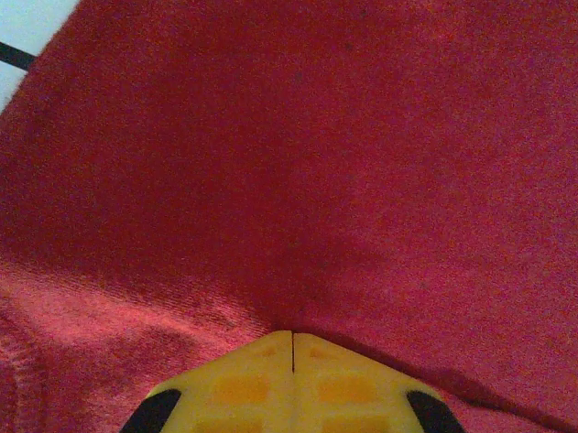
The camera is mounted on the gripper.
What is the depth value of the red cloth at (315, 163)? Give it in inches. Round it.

4 inches

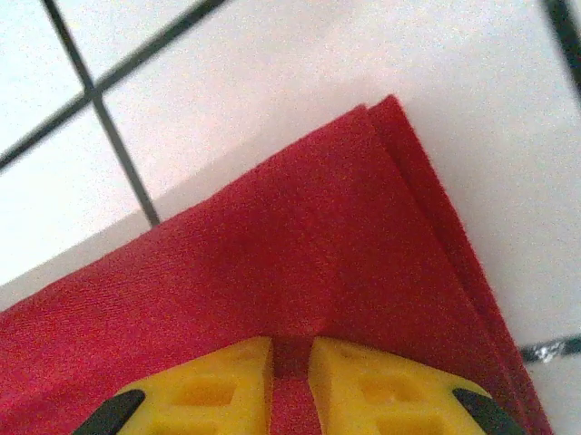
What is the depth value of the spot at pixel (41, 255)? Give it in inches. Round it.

5 inches

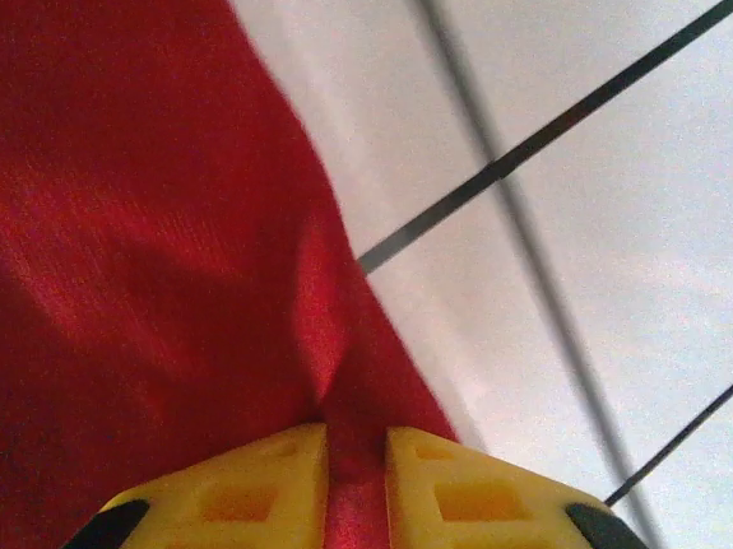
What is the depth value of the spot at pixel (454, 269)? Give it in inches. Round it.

4 inches

